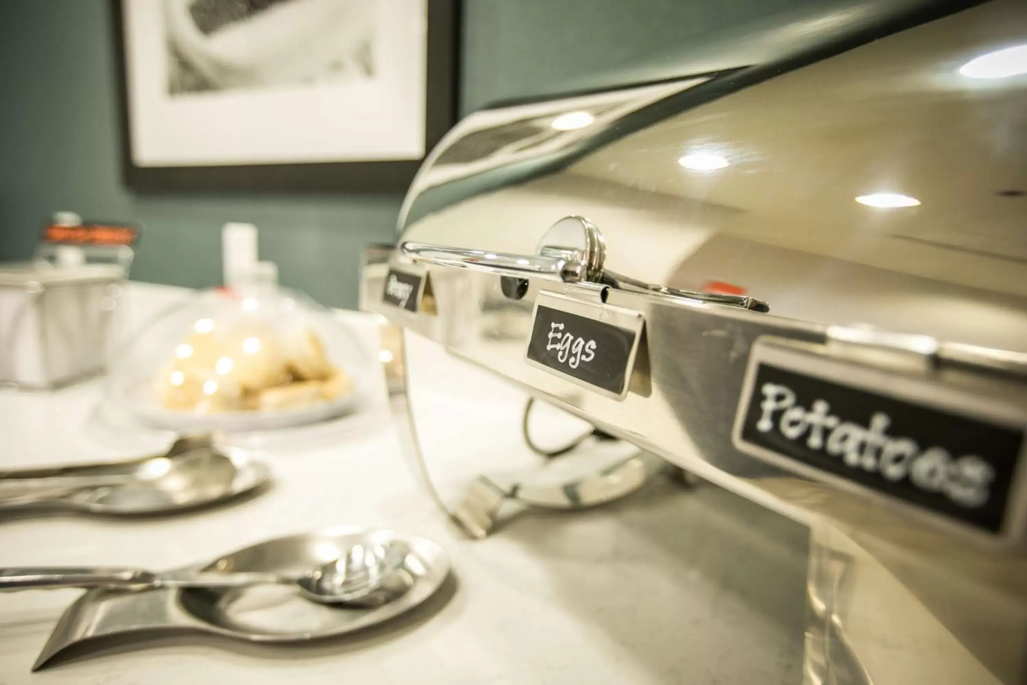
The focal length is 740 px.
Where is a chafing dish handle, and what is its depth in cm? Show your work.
Position in the image: (557, 270)
Edge pixels: (400, 246), (766, 304)
Span in the image = √((766 − 400)² + (304 − 246)²) = 371 px
Actual span ≈ 20.5 cm
Distance = focal length × actual span / span in the image = 740 × 20.5 / 371 = 40.9 cm
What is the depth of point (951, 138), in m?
0.315
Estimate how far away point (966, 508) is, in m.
0.227
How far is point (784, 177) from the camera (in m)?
0.362
